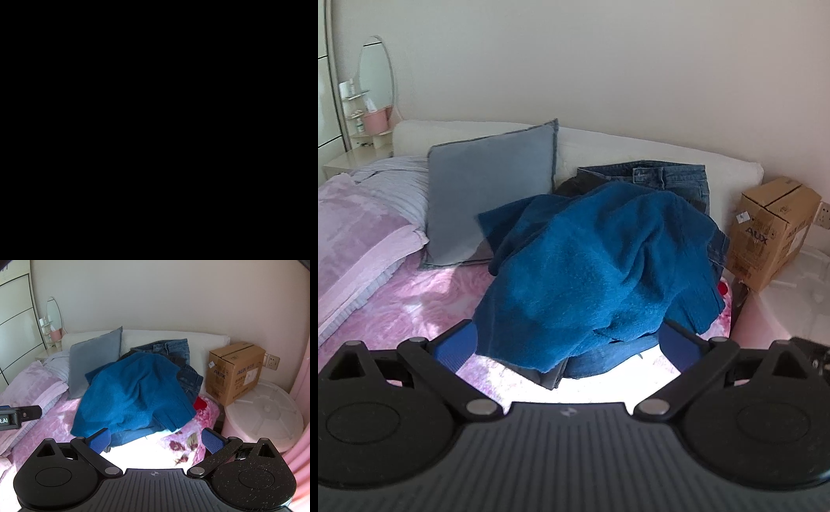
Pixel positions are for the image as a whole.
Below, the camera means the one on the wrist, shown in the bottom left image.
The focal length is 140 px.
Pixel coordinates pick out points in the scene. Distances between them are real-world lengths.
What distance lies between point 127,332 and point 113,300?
0.279 metres

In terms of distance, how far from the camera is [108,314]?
2.852ft

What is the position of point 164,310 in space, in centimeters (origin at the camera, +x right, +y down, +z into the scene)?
(4.7, -48.3, 71.7)

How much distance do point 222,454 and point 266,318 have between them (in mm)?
795

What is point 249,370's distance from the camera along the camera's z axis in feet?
1.784

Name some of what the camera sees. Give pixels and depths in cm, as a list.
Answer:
- white headboard (209, 341): 63.0 cm
- pink flowered bed (196, 446): 53.3 cm

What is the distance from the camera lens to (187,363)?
1.952 feet

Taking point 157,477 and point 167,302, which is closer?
point 157,477

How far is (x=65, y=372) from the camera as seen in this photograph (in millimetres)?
780

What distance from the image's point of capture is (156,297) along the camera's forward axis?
26.97 inches

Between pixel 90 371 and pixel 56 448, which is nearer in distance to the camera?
pixel 56 448

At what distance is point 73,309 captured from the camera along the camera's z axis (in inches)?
36.91

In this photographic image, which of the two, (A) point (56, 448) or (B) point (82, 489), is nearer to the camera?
(B) point (82, 489)

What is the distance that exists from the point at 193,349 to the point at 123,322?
1.741 feet

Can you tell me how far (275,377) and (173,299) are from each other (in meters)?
0.746

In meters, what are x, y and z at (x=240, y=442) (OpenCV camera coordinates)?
(0.054, 0.030, 0.078)

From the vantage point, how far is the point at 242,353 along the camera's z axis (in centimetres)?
53.0

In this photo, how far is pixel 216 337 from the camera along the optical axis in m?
0.631
